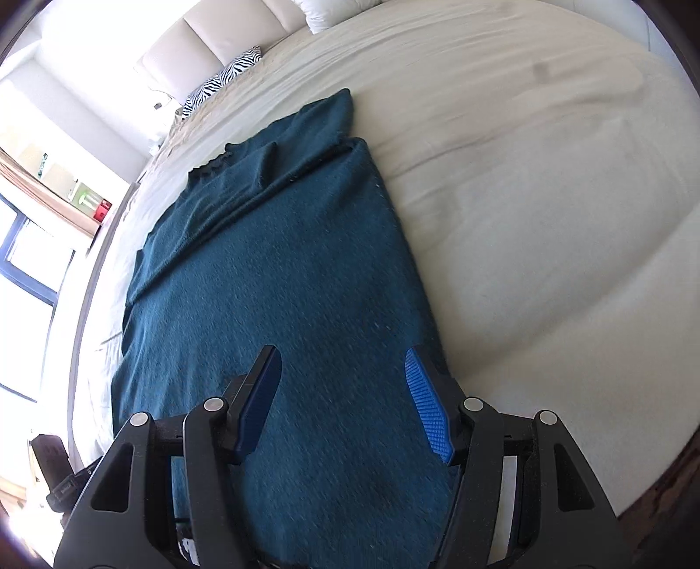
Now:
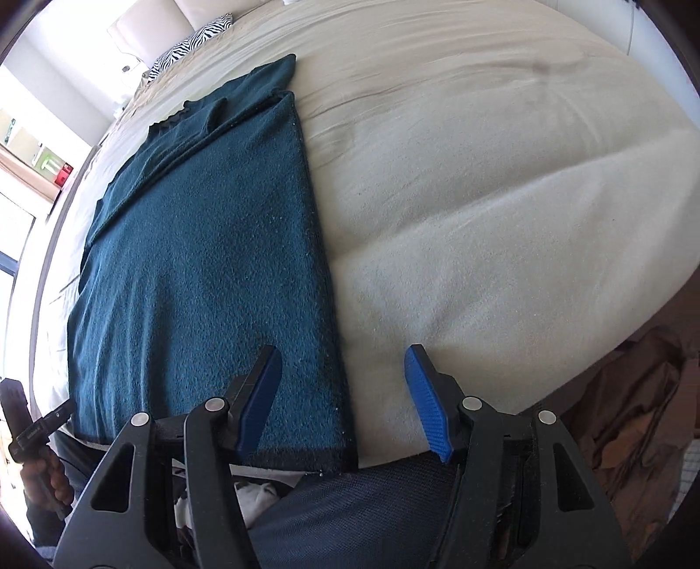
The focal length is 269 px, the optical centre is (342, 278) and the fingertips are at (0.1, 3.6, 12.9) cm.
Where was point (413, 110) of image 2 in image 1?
[521, 171]
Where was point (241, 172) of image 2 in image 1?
[318, 251]
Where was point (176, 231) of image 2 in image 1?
[239, 318]
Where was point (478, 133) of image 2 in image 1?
[596, 206]
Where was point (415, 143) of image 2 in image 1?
[538, 224]
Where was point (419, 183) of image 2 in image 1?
[552, 283]
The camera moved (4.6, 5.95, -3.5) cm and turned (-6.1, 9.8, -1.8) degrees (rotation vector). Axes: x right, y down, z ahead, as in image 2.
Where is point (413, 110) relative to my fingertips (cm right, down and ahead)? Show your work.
In image 1: (521, 171)
Lens distortion: too large to triangulate
Depth by eye ≈ 20.7 cm
Right of the camera ≈ 6.6 cm
Down from the camera ≈ -15.6 cm
From the fingertips = (right, down, depth) - fingertips = (6.6, -15.6, 20.7) - (0.1, 3.6, 12.9) = (6.5, -19.2, 7.8) cm
Would the fingertips close on that exact spot? no
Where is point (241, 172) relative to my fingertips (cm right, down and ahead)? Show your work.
In image 1: (318, 251)
Lens distortion: too large to triangulate
Depth by eye ≈ 23.9 cm
Right of the camera ≈ -10.0 cm
Down from the camera ≈ -10.5 cm
From the fingertips = (right, down, depth) - fingertips = (-10.0, -10.5, 23.9) - (0.1, 3.6, 12.9) = (-10.1, -14.1, 11.0) cm
Would the fingertips close on that exact spot? no
